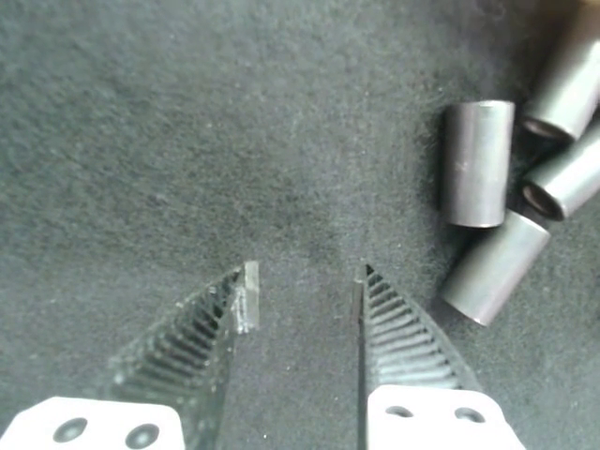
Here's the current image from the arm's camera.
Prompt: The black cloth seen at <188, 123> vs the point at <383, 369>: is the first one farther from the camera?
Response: yes

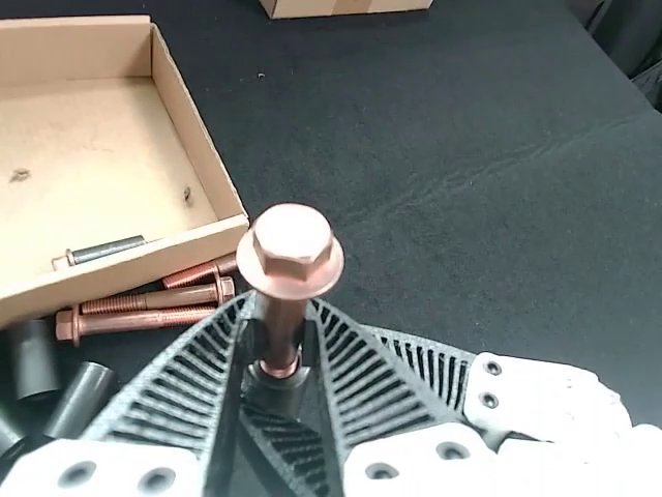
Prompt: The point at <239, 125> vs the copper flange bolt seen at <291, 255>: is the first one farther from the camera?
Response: yes

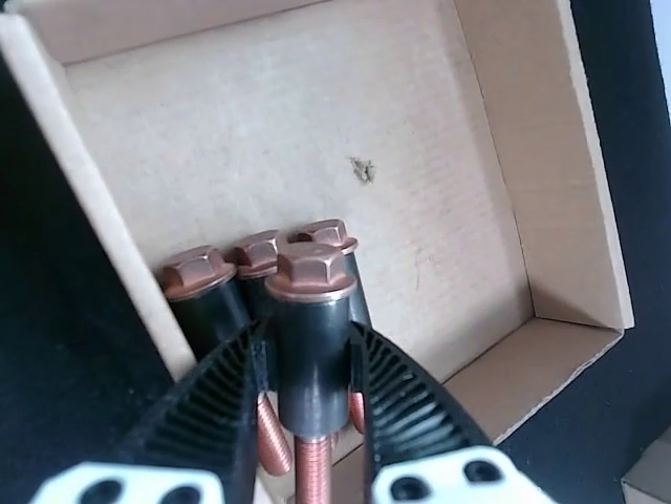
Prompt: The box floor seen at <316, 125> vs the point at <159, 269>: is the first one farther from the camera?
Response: yes

